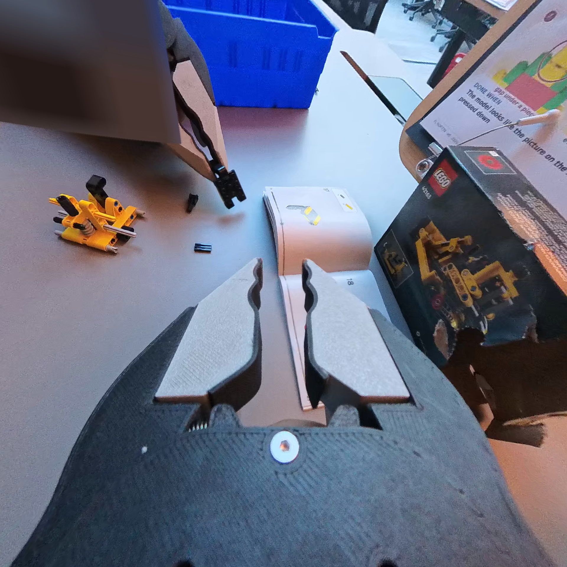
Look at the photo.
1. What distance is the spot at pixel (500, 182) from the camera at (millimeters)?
156 mm
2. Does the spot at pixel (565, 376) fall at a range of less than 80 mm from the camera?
nope
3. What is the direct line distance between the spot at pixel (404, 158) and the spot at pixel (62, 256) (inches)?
14.4 in
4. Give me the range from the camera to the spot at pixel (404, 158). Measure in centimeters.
27.9 cm
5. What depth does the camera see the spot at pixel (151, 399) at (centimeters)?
6.2 cm
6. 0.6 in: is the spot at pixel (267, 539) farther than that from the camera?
yep
